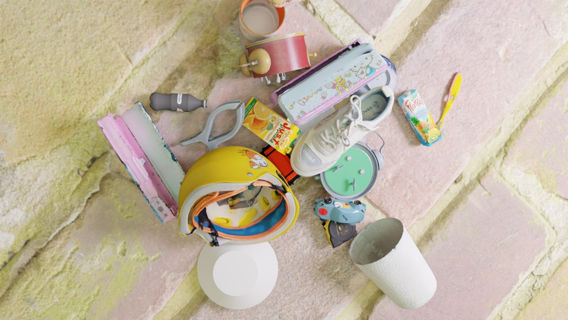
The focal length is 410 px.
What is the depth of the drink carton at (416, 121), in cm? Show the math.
Opposite edges: (404, 92), (434, 143)
Actual size ≈ 12.7 cm
Apparent size = √((434 − 404)² + (143 − 92)²) = 59 px
Distance = focal length × actual size ÷ apparent size = 410 × 12.7 ÷ 59 = 88.3 cm
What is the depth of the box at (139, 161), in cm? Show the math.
Opposite edges: (110, 113), (175, 216)
Actual size ≈ 23.7 cm
Apparent size = √((175 − 110)² + (216 − 113)²) = 122 px
Distance = focal length × actual size ÷ apparent size = 410 × 23.7 ÷ 122 = 79.6 cm
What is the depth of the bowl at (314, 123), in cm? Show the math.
Opposite edges: (292, 143), (335, 108)
Actual size ≈ 11.3 cm
Apparent size = √((335 − 292)² + (143 − 108)²) = 55 px
Distance = focal length × actual size ÷ apparent size = 410 × 11.3 ÷ 55 = 84.2 cm
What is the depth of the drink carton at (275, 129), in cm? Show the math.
Opposite edges: (245, 107), (294, 141)
Actual size ≈ 11.9 cm
Apparent size = √((294 − 245)² + (141 − 107)²) = 60 px
Distance = focal length × actual size ÷ apparent size = 410 × 11.9 ÷ 60 = 81.3 cm
